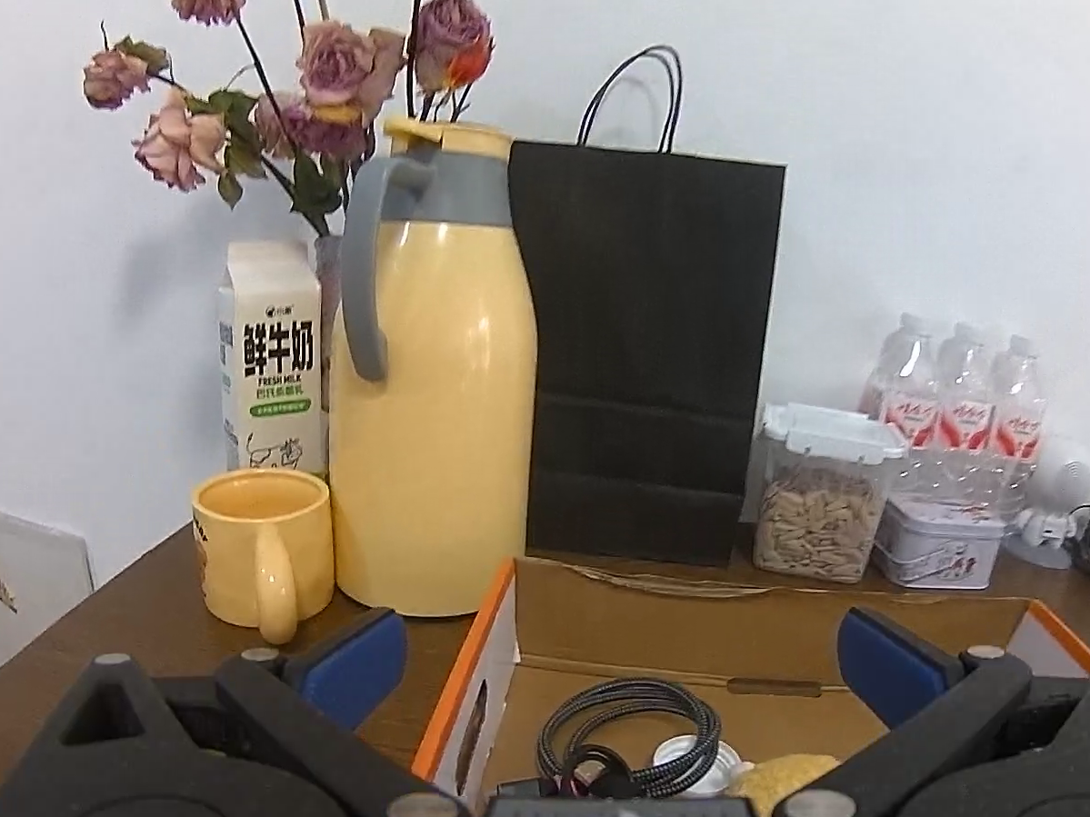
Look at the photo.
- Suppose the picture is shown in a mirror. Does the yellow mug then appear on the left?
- no
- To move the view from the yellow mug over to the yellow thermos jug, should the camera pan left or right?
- right
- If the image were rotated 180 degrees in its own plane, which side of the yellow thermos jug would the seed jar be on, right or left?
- left
